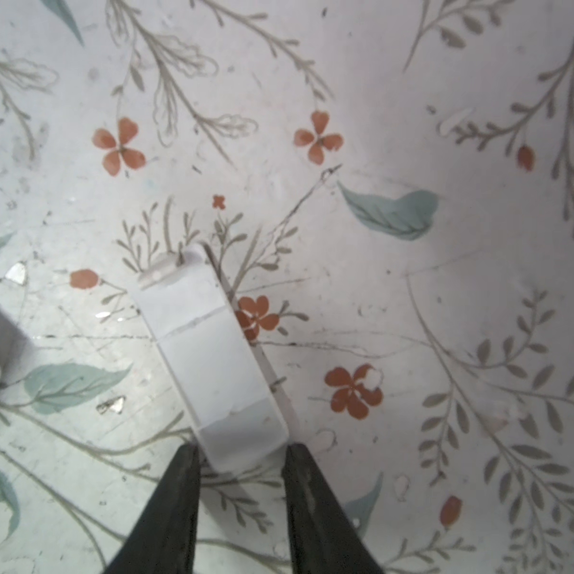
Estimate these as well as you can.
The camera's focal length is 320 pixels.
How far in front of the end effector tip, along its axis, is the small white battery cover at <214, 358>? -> 13 millimetres
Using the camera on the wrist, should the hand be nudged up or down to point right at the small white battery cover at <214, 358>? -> up
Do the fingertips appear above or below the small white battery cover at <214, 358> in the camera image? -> below
